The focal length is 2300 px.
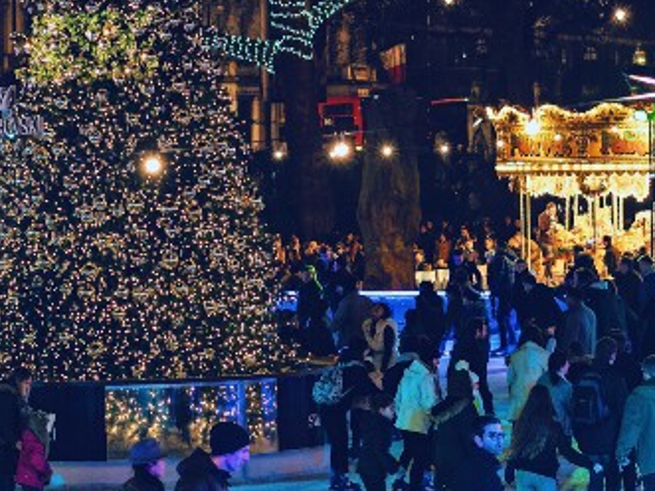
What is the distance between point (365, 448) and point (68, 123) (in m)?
6.49

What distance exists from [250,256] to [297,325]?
6.69m

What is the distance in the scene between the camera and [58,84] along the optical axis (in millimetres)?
21501

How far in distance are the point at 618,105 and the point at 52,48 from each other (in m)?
19.9

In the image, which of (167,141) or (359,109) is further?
(359,109)

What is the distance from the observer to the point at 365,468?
1610 centimetres

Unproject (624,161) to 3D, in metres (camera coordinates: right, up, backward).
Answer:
(5.16, 1.46, -40.08)

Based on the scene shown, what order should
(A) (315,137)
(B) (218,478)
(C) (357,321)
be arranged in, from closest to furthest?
(B) (218,478) < (C) (357,321) < (A) (315,137)

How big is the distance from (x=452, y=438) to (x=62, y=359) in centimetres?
761

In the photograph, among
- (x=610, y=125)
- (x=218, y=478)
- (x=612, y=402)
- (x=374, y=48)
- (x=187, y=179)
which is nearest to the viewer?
(x=218, y=478)

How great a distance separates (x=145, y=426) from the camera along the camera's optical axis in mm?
20628

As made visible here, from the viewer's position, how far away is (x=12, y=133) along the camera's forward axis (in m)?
22.0

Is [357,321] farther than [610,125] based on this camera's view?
No

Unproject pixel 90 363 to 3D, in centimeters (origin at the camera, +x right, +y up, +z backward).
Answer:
(-220, -109, -2130)

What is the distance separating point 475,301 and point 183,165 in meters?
7.11

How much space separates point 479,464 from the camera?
14.0 m

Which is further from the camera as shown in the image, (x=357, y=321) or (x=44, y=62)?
(x=357, y=321)

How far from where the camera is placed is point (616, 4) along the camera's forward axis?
57.6m

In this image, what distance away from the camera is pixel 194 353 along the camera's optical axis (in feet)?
70.4

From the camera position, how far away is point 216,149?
21640mm

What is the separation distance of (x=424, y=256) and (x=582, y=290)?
20.1 meters

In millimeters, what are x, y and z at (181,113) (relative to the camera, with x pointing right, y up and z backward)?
(-1371, 1233, -21508)

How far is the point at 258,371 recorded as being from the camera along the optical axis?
2174cm
